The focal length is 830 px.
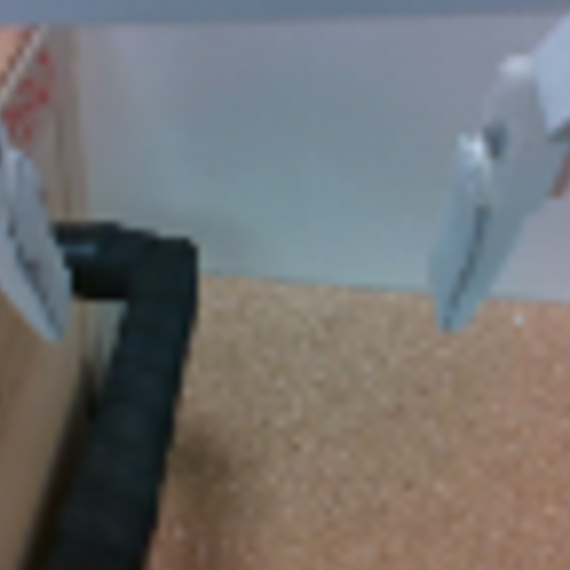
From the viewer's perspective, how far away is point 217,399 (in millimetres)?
495

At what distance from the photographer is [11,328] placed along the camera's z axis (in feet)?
1.17

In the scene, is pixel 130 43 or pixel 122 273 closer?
pixel 122 273

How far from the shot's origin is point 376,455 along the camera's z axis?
473 mm

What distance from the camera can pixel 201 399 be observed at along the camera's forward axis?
494 mm

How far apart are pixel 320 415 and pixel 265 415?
3.3 centimetres

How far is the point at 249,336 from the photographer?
0.54m

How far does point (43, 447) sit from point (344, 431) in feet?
0.55

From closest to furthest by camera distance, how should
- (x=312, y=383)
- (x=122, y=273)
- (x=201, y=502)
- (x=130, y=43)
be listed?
1. (x=122, y=273)
2. (x=201, y=502)
3. (x=130, y=43)
4. (x=312, y=383)

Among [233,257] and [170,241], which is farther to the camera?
[233,257]

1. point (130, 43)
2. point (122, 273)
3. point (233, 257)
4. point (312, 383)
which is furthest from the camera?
point (233, 257)

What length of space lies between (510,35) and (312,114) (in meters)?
0.12

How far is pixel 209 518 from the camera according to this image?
17.13 inches

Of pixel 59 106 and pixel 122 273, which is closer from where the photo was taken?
pixel 122 273

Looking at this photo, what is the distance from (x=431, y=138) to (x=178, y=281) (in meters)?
0.23

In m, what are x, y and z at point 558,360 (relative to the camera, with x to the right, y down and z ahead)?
(0.176, 0.049, 0.541)

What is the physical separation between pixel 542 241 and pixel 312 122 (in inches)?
6.97

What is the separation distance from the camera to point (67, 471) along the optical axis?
0.49 meters

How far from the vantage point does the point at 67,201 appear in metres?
0.43

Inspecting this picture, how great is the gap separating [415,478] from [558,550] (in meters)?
0.08

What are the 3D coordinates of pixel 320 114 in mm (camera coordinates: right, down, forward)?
(21, -102, 502)

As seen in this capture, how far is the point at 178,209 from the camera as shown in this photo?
550 mm

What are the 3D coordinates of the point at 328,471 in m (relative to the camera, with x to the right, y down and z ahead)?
(0.024, 0.104, 0.463)
